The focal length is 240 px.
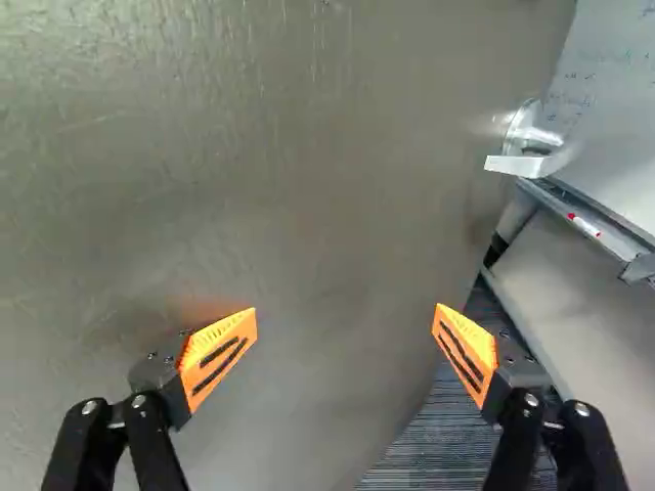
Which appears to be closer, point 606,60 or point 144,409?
point 144,409

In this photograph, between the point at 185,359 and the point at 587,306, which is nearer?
the point at 185,359

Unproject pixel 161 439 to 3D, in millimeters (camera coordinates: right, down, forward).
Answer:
(-64, 67, 87)

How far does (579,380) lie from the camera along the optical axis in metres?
0.89

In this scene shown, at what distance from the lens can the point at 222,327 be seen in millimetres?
147

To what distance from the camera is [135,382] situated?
0.10m

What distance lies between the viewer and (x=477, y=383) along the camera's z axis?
126mm

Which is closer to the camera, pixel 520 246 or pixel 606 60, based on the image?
pixel 606 60

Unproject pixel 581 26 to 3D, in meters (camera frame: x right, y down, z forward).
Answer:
(0.762, -0.712, 0.707)

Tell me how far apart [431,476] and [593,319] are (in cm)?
79.7

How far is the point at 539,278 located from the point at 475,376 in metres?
1.29

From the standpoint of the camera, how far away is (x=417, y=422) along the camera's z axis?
91.4 cm

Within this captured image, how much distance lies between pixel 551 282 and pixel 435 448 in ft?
2.73

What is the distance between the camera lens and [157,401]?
0.332ft

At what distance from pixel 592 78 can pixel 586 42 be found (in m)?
0.12

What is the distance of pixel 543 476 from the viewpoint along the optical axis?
76.9cm

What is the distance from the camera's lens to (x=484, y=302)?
1326mm
